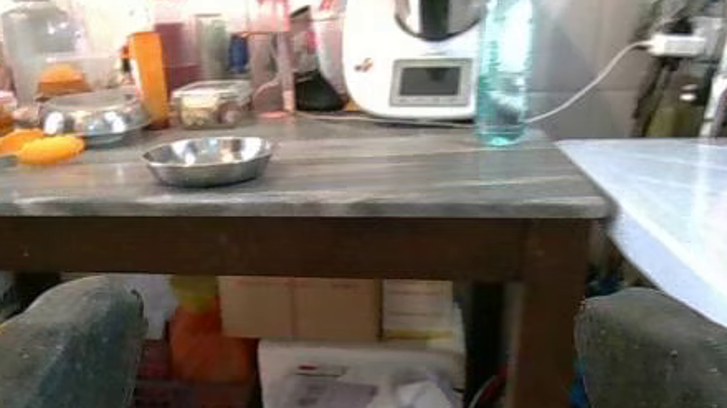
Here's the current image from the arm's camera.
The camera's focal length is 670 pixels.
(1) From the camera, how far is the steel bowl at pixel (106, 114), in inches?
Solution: About 38.6 inches
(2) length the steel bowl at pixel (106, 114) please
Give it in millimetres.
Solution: About 151 millimetres
